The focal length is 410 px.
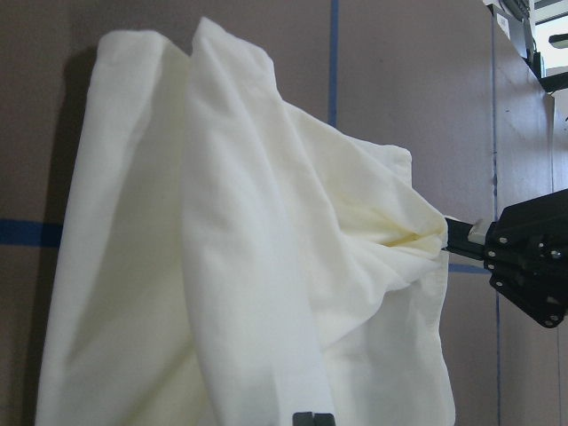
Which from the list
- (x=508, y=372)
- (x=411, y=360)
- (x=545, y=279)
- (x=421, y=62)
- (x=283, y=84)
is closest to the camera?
(x=283, y=84)

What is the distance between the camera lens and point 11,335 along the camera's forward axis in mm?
157

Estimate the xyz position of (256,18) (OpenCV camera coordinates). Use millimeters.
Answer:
(-18, -126, 263)

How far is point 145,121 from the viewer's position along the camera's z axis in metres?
0.20

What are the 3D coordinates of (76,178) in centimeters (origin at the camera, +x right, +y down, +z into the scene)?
(-8.8, -1.5, 17.4)

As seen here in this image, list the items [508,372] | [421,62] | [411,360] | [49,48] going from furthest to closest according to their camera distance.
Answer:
[508,372] > [421,62] > [411,360] > [49,48]

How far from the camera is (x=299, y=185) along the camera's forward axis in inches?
9.53

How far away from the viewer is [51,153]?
0.17 meters

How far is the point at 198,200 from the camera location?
0.582ft

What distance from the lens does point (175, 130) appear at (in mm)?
209

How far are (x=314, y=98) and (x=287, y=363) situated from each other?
7.69 inches

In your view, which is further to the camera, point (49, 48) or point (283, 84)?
point (283, 84)

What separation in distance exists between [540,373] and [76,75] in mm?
858

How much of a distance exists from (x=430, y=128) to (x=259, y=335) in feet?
1.17

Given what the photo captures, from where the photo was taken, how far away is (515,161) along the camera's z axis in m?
0.68

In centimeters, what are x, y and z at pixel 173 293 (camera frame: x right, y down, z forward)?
(-5.5, 3.9, 20.5)

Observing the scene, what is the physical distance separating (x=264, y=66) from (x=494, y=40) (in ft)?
1.85

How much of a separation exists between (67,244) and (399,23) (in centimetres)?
37.4

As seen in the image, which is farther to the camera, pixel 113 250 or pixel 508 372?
pixel 508 372

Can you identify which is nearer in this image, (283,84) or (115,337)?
(115,337)

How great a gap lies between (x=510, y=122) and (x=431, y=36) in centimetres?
30.0

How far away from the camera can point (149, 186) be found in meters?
0.20

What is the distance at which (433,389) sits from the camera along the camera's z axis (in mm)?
407
